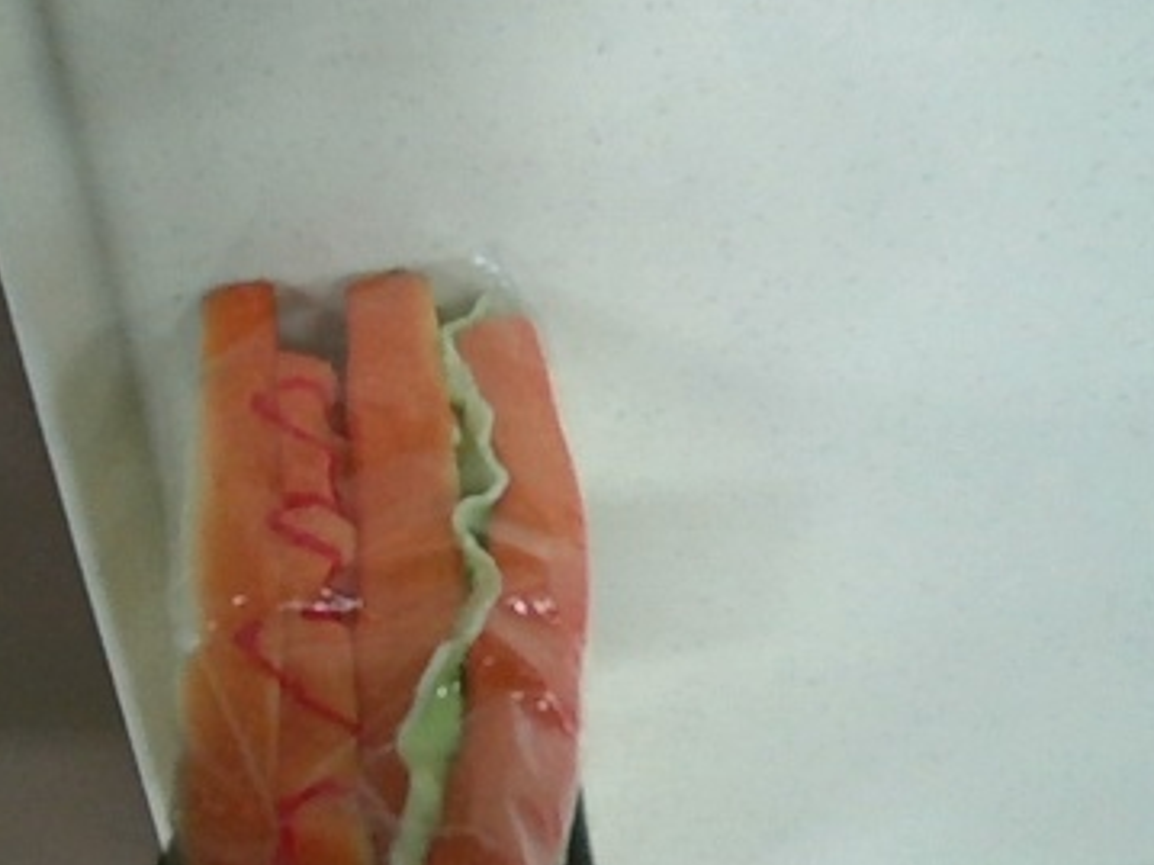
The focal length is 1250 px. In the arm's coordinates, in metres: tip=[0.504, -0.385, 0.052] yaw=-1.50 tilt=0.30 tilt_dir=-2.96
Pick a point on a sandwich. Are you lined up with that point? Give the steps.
Sandwich: pixel (374, 725)
Where the gripper would land: (407, 599)
Offset right in the picture ~ 0.000 m
Offset up in the picture ~ 0.037 m (measured in the arm's xy plane; from this camera angle, the point appears below the landing spot)
Picture right, in the arm's axes = (cos(yaw), sin(yaw)) = (cos(-1.50), sin(-1.50)) = (0.071, -0.997)
Picture up, in the arm's axes = (-sin(yaw), cos(yaw)) = (0.997, 0.071)
Move = offset right * picture right + offset up * picture up = 0.000 * (0.071, -0.997) + 0.037 * (0.997, 0.071) = (0.037, 0.003) m
Target = tip + move = (0.504, -0.385) + (0.037, 0.003) = (0.541, -0.382) m
Length of the move = sqrt(0.037**2 + 0.003**2) = 0.037 m
Lined up (within 0.02 m)? 0.037 >= 0.02, so no
